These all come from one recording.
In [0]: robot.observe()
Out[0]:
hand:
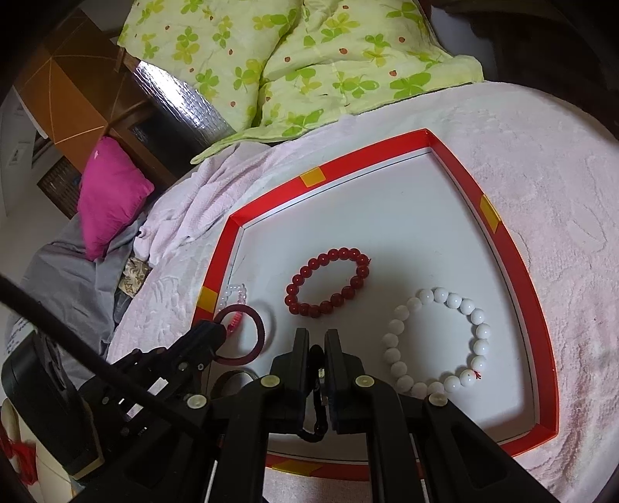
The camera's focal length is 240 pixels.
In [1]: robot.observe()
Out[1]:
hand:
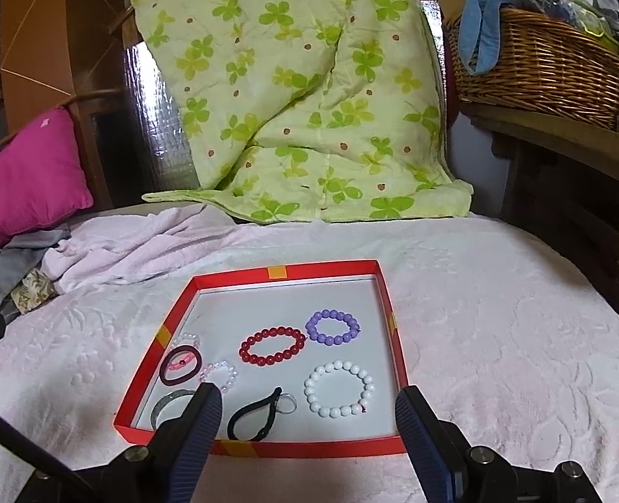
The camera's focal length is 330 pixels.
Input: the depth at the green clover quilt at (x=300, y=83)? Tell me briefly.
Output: I'd say 33.0 inches.
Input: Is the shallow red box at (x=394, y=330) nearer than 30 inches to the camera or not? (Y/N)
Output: Y
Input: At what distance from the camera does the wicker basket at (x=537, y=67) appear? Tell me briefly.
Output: The depth is 17.8 inches.
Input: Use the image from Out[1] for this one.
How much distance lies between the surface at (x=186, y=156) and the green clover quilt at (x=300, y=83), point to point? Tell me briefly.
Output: The distance is about 17.8 inches.
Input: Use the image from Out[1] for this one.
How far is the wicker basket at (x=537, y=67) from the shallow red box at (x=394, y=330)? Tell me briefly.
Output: It comes to 23.1 inches.
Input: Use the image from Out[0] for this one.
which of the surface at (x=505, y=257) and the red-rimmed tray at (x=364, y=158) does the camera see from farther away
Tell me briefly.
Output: It's the red-rimmed tray at (x=364, y=158).
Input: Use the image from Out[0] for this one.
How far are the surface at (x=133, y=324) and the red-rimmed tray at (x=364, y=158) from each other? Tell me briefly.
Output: It's about 21.6 inches.
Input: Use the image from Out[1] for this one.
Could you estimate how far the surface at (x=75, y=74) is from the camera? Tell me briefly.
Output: I'd estimate 28.7 inches.
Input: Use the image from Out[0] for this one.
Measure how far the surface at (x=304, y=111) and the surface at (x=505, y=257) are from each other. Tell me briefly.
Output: The distance is about 21.8 inches.
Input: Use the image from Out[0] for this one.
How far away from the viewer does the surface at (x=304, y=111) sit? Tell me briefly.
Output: 19.1 inches, roughly.
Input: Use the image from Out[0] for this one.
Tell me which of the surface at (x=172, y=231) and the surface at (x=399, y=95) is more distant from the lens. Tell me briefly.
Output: The surface at (x=172, y=231), I'd say.
